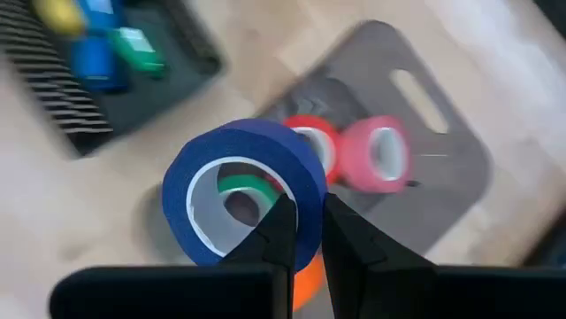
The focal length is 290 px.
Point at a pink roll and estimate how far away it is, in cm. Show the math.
Pixel: (374, 155)
Endpoints: (374, 117), (374, 191)
Span in pixels = 191 - 117 = 74 px
True span: about 5.8 cm
Depth = focal length * true span / span in pixels = 290 * 5.8 / 74 = 22.7 cm
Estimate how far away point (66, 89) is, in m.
0.200
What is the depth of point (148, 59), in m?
0.217
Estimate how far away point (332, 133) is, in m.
0.227
